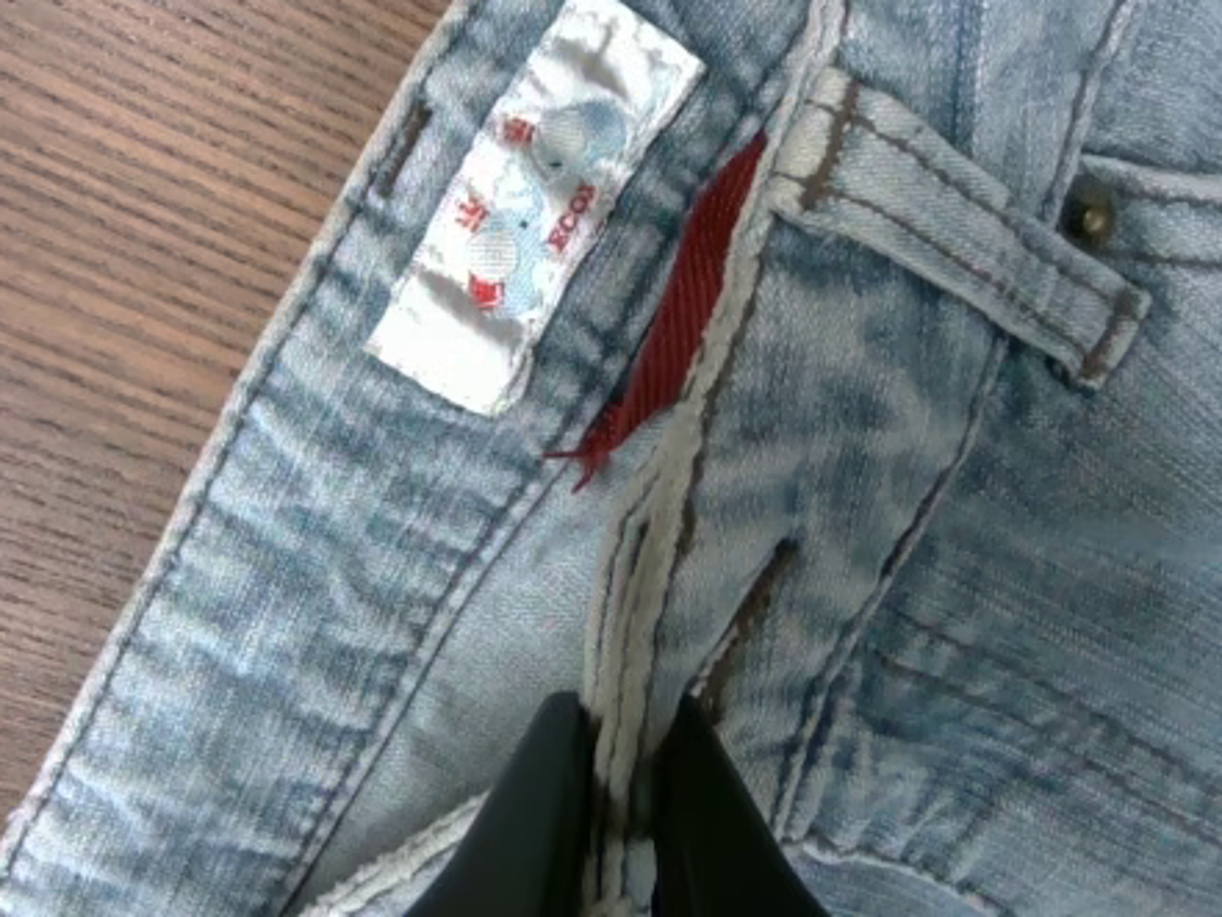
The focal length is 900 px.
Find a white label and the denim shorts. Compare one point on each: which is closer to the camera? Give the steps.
White label: at (608, 76), depth ≈ 10.6 cm
Denim shorts: at (1051, 524), depth ≈ 13.3 cm
Depths: 10.6 < 13.3
Closer to the camera: white label
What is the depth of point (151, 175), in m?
0.111
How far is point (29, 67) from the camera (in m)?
0.107
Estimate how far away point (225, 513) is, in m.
0.117
